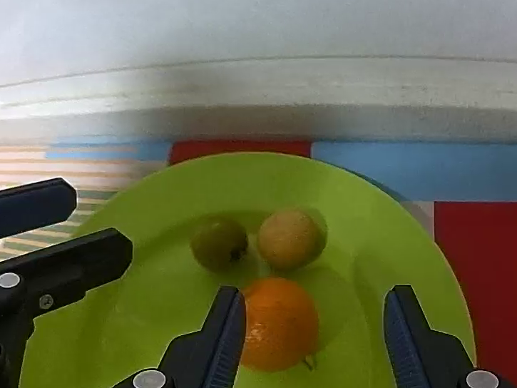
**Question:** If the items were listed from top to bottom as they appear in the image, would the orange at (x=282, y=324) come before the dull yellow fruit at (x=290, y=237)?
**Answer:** no

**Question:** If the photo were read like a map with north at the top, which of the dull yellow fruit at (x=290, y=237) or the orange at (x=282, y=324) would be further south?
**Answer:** the orange

